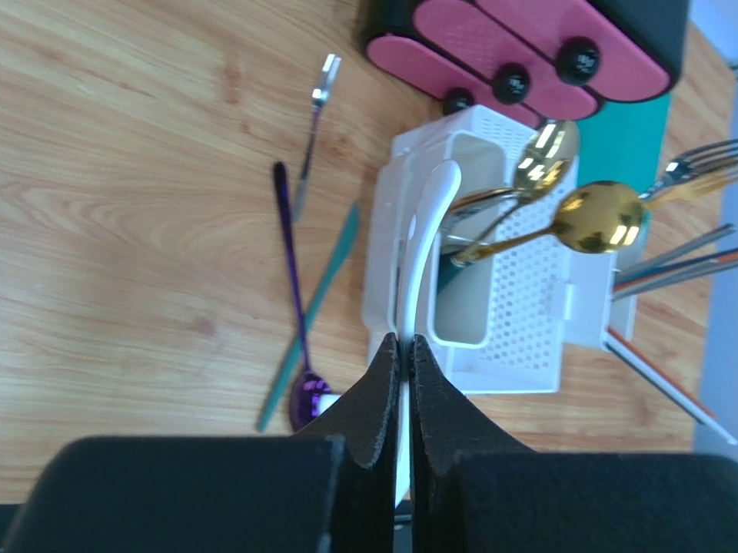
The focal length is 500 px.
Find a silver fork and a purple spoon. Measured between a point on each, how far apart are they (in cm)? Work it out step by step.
Silver fork: at (330, 66), depth ≈ 39.0 cm
Purple spoon: at (310, 386), depth ≈ 37.3 cm
Difference in the image plane ≈ 24.8 cm
Depth difference = 39.0 - 37.3 = 1.7 cm
Total distance = sqrt(difference in the image plane^2 + depth difference^2) = sqrt(24.8^2 + 1.7^2) = 24.9 cm
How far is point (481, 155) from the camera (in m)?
0.323
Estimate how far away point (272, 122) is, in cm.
36.5
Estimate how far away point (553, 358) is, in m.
0.406
